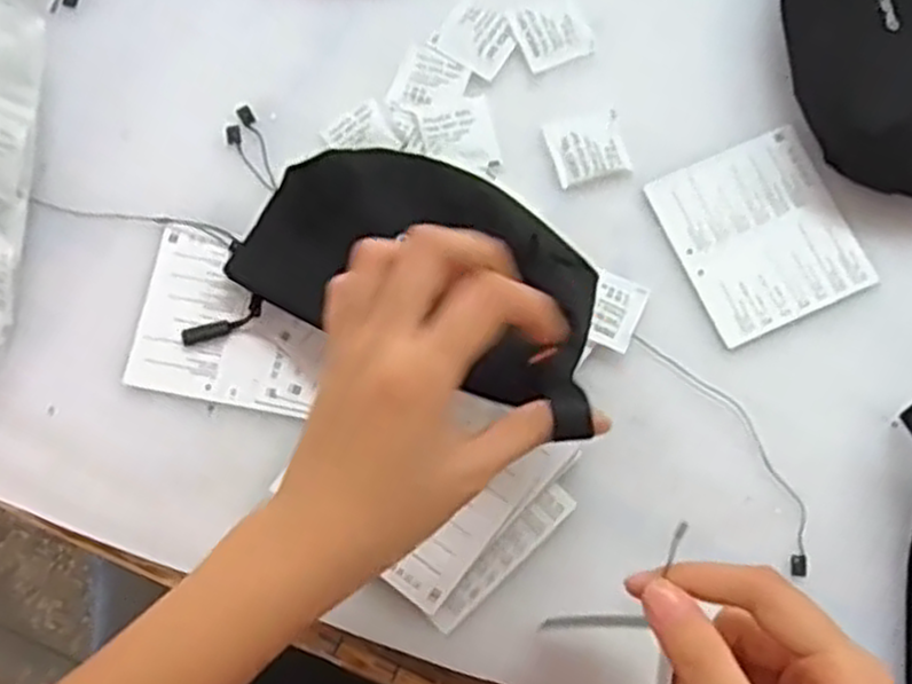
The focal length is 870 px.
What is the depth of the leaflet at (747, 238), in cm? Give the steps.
Opposite edges: (720, 152), (803, 318)
Real span: about 9.9 cm
Span in the image = sqrt((803 - 720)^2 + (318 - 152)^2) = 186 px
Depth = focal length * real span / span in the image = 870 * 9.9 / 186 = 46.3 cm
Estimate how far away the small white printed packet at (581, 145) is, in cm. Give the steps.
Opposite edges: (550, 159), (623, 139)
Real span: about 4.1 cm
Span in the image = sqrt((623 - 550)^2 + (159 - 139)^2) = 76 px
Depth = focal length * real span / span in the image = 870 * 4.1 / 76 = 46.9 cm
